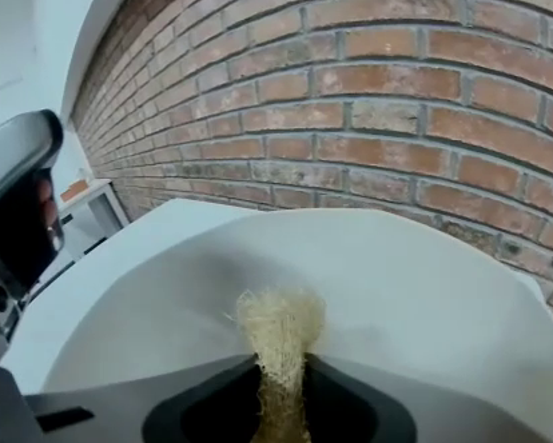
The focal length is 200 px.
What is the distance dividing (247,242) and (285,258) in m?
0.036

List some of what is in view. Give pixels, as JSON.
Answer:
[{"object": "scrubber", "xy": [279, 316]}]

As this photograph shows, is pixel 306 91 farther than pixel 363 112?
Yes

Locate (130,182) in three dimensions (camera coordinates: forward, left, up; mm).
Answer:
(1093, 886, 266)

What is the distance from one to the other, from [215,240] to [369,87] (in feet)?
1.077

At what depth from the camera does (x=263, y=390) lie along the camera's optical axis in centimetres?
8.3

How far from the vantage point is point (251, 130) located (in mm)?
458

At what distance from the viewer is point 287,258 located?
0.565 feet

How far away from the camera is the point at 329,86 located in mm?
320

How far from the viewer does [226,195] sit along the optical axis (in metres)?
0.632

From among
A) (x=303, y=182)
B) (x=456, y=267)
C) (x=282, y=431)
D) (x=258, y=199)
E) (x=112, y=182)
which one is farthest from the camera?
(x=112, y=182)

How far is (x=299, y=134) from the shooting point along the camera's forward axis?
39.8 centimetres

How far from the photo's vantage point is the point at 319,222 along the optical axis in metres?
0.176

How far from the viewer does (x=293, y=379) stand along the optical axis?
8.4cm

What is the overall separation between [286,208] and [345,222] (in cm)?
34.8

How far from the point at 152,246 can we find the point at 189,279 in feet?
0.902

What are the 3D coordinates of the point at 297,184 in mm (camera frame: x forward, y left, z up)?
(462, -47, 84)

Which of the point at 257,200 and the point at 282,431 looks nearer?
the point at 282,431
